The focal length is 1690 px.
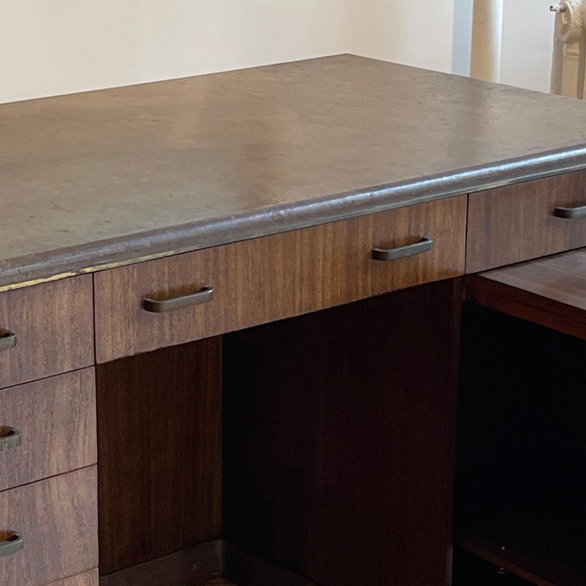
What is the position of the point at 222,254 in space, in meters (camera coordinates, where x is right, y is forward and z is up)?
(-0.08, 2.04, 0.05)

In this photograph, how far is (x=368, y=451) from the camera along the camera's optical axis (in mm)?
2586

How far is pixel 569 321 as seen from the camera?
87.8 inches

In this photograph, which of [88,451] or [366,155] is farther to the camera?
[366,155]

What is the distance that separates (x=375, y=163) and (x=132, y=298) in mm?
496

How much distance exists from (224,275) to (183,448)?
0.82 meters

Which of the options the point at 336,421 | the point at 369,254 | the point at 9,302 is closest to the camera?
the point at 9,302

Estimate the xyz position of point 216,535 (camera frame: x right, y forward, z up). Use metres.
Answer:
(-0.13, 2.90, -0.42)

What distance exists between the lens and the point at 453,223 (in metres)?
2.29

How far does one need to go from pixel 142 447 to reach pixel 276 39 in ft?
4.99

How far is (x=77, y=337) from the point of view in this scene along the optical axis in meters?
1.93

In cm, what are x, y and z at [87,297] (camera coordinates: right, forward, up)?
(-24, 192, 0)

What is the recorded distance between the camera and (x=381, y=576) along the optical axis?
2612mm

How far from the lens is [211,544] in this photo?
290cm

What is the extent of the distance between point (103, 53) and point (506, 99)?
1.37 m

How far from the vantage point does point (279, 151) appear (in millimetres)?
2378

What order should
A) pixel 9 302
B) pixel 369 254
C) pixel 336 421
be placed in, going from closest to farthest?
pixel 9 302
pixel 369 254
pixel 336 421

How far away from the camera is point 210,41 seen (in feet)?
12.9

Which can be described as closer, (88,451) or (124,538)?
(88,451)

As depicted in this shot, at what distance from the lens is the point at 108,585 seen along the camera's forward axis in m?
2.77

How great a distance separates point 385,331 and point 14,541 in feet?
2.54

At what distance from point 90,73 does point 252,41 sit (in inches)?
15.6

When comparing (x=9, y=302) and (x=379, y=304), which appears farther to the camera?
(x=379, y=304)
